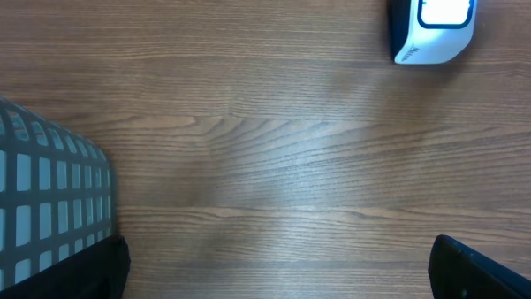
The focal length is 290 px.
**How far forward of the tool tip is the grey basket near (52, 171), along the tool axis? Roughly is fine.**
13 centimeters forward.

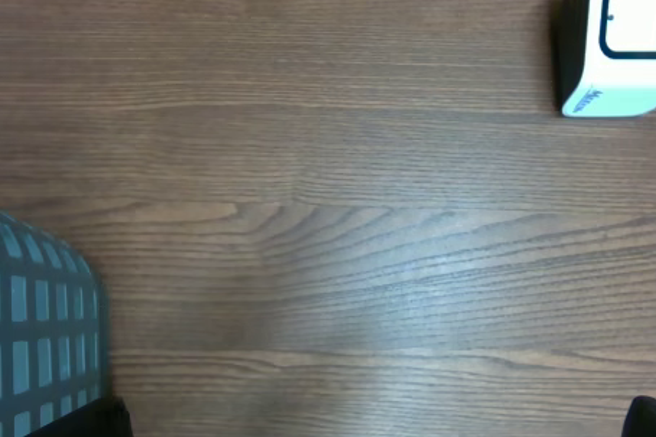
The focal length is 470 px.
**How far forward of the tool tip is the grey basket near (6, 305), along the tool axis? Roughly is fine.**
13 centimeters forward.

